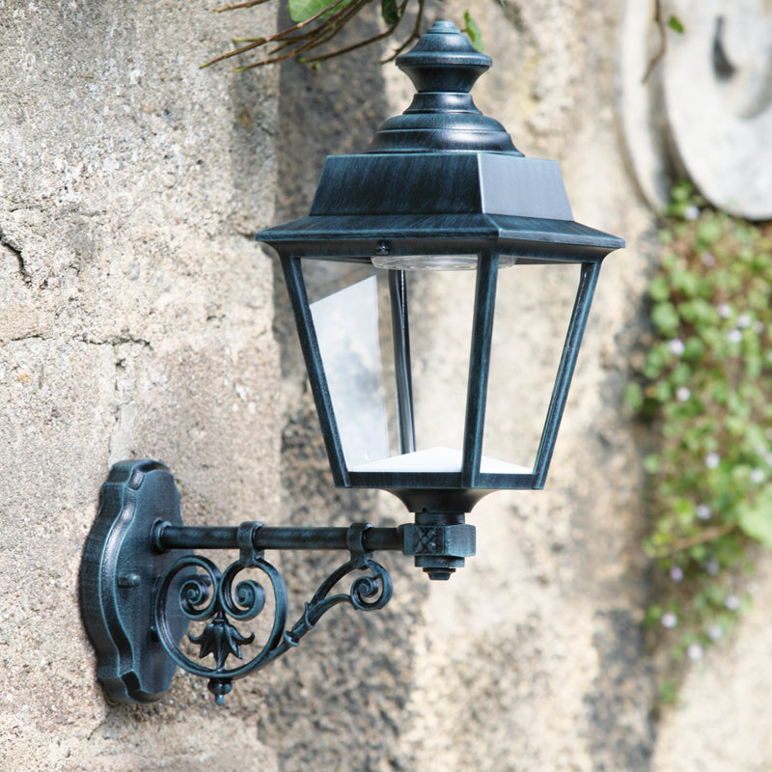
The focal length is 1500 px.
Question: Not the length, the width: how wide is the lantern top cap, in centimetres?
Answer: The real-world width of the lantern top cap is close to 8.6 cm.

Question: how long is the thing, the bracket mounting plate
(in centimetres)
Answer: In real life, the bracket mounting plate is about 16.8 cm long.

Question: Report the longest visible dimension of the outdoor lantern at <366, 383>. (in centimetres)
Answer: The length of the outdoor lantern at <366, 383> is about 44.3 cm.

